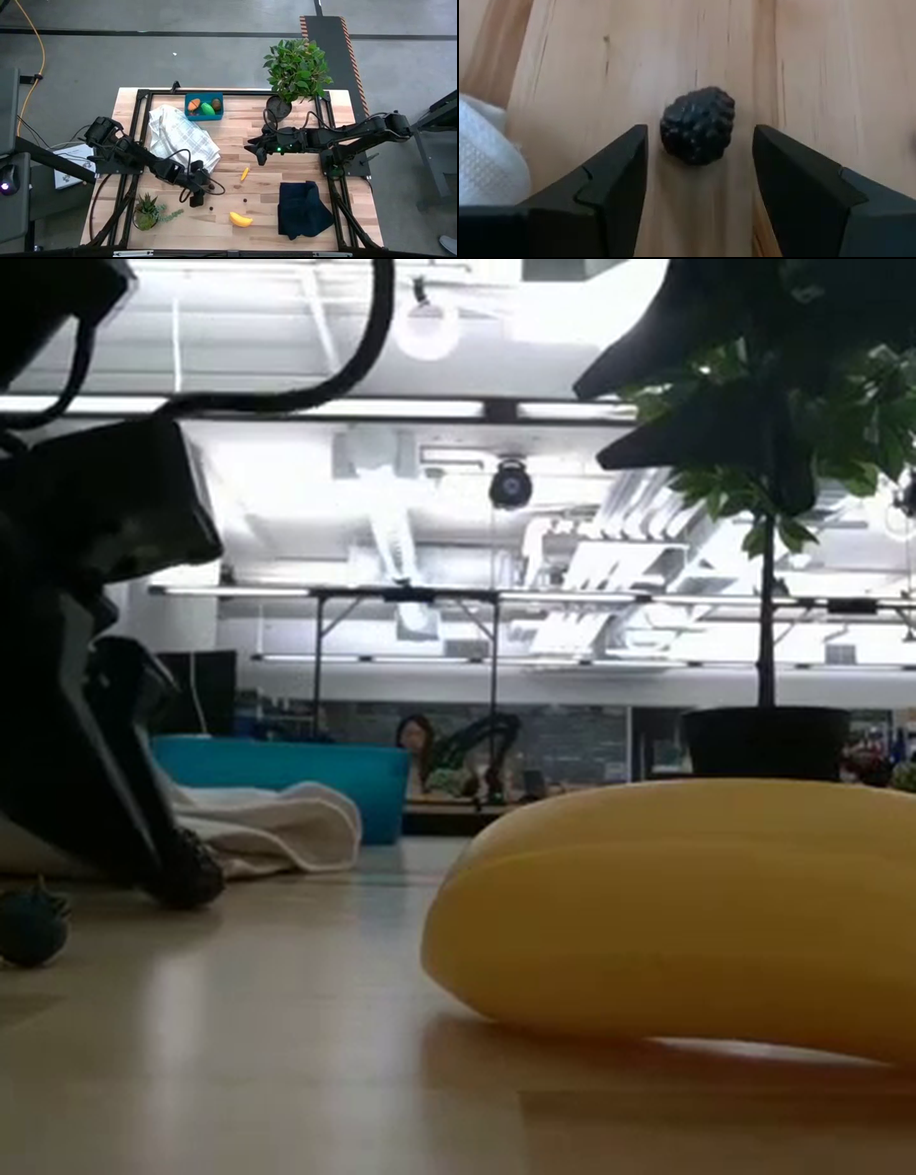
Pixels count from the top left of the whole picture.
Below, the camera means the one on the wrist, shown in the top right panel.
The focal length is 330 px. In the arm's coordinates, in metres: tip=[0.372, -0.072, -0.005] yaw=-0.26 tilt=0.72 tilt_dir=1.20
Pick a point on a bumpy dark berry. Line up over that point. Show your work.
Bumpy dark berry: pixel (698, 125)
Going straight down, the gripper lands at: (707, 142)
Gap right in the image ≈ -0.004 m
Gap up in the image ≈ 0.004 m
Image right, in the arm's axes = (cos(yaw), sin(yaw)) = (cos(-0.26), sin(-0.26)) = (0.966, -0.257)
Image up, in the arm's axes = (-sin(yaw), cos(yaw)) = (0.257, 0.966)
Move = gap right × image right + gap up × image up = -0.004 × (0.966, -0.257) + 0.004 × (0.257, 0.966) = (-0.003, 0.005) m
Target = tip + move = (0.372, -0.072) + (-0.003, 0.005) = (0.369, -0.067) m
Length of the move = √((-0.003)² + 0.005²) = 0.006 m
Lined up before the move (within 0.02 m)? 0.006 < 0.02, so yes
